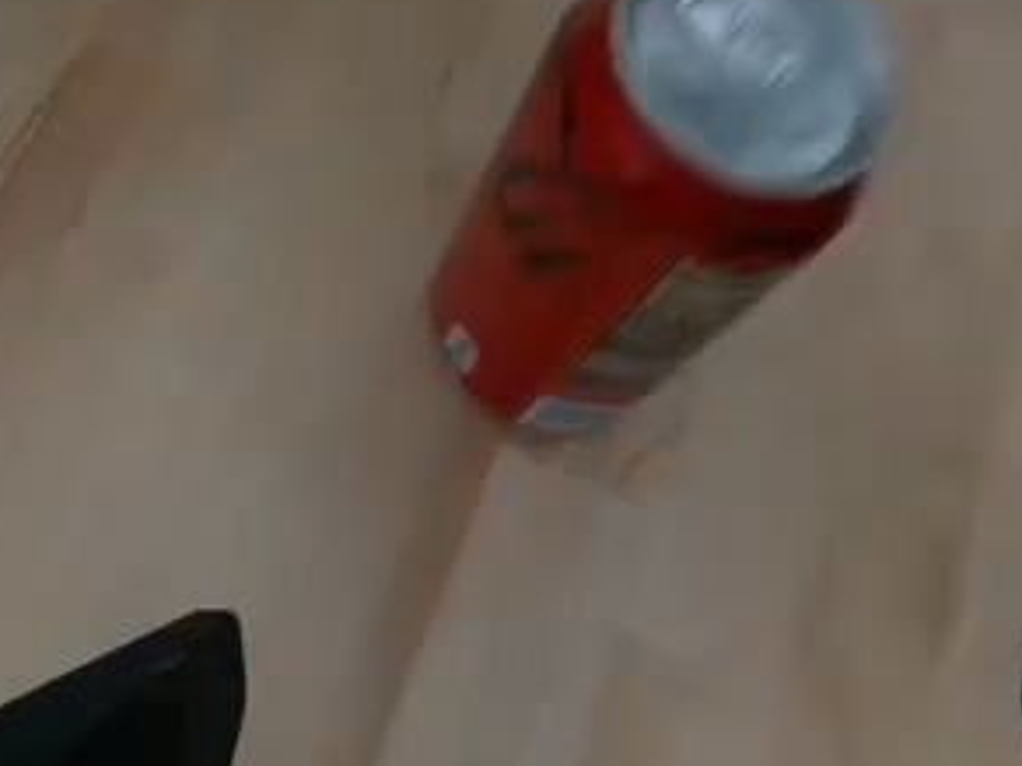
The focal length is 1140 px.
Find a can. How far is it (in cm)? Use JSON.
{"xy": [680, 166], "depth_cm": 19.1}
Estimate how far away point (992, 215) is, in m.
0.371
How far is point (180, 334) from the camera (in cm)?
28.0
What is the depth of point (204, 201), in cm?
29.2
